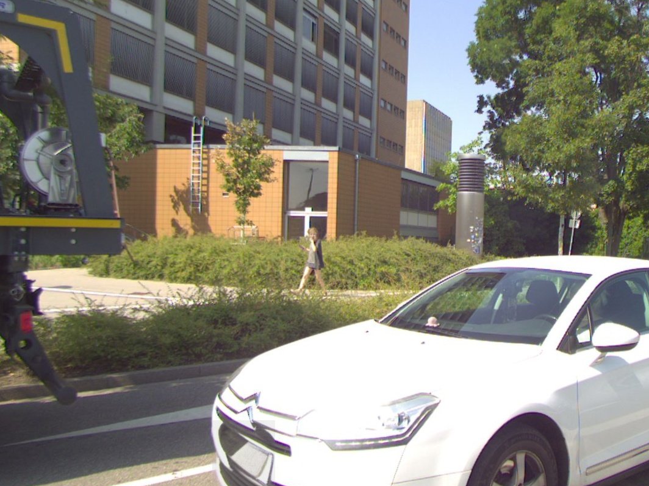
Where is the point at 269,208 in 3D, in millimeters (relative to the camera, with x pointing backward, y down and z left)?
(-26565, -1414, 2254)

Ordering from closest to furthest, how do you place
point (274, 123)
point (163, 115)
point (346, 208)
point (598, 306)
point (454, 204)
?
1. point (598, 306)
2. point (454, 204)
3. point (346, 208)
4. point (163, 115)
5. point (274, 123)

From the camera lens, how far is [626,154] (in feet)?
102

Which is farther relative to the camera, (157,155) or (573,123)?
(157,155)

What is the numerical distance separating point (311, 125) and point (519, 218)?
680 inches

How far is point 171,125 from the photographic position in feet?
118

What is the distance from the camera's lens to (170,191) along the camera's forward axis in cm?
2845

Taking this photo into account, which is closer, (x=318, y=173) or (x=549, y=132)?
(x=549, y=132)

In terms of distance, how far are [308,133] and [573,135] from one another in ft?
117

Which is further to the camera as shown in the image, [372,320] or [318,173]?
[318,173]

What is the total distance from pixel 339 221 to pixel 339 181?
5.31ft

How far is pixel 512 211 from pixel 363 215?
19637 mm

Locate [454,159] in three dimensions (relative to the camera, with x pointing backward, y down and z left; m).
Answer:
(-24.62, -3.34, -5.37)

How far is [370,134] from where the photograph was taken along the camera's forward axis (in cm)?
5672

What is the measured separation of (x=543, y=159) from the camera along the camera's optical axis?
12540 mm

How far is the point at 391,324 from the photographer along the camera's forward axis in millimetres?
4183

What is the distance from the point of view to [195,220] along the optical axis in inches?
1100

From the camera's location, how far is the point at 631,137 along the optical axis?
95.2 feet

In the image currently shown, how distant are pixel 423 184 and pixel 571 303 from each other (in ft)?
101

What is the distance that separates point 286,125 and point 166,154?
1691cm

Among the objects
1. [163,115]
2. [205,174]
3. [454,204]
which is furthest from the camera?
[163,115]

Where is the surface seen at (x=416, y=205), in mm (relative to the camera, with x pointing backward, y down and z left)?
(-32937, -1984, -5057)

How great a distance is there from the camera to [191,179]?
2790cm
